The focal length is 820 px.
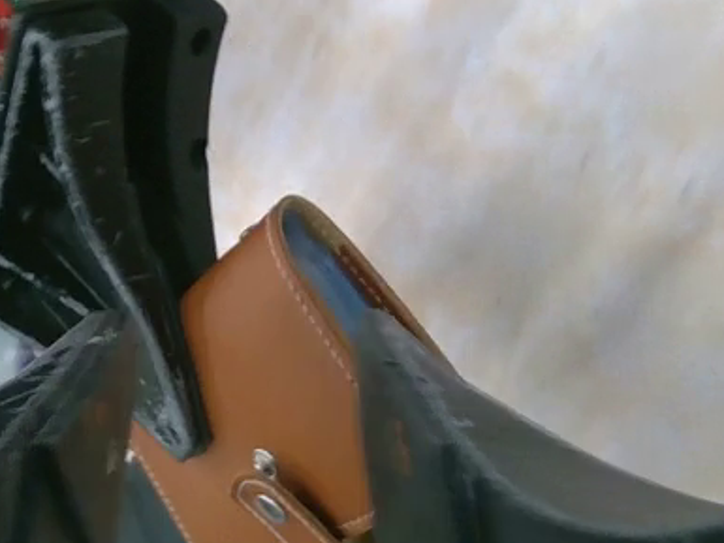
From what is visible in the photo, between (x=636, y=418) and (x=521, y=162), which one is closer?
(x=636, y=418)

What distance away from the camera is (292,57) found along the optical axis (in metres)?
0.436

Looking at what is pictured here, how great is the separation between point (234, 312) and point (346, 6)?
260 mm

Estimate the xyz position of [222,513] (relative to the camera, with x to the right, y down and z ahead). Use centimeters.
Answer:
(-4.0, 6.9, 23.3)

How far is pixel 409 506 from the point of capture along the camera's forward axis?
10.1 cm

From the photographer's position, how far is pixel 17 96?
18.2 centimetres

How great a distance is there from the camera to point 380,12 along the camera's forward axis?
1.304ft

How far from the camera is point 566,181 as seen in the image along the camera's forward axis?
1.000 ft

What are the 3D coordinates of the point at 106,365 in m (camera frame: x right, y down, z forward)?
(-0.038, 0.014, 0.117)

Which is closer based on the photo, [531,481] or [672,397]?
[531,481]

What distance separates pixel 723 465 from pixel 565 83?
5.71 inches

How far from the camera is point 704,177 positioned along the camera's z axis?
0.891 feet

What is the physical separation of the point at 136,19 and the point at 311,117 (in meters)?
0.217

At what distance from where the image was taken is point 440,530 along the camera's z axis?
0.084m

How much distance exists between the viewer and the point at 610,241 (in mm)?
288

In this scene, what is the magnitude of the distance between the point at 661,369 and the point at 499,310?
6.2 centimetres

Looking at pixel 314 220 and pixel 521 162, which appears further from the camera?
pixel 521 162

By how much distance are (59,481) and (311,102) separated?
34.3cm

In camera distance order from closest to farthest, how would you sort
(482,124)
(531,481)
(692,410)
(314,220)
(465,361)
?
(531,481), (314,220), (692,410), (465,361), (482,124)

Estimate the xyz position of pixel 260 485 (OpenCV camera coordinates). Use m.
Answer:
(-0.027, 0.055, 0.214)

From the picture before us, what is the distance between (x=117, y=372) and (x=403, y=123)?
26.1cm

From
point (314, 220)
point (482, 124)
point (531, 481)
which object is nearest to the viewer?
point (531, 481)

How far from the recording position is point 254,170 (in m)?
0.432
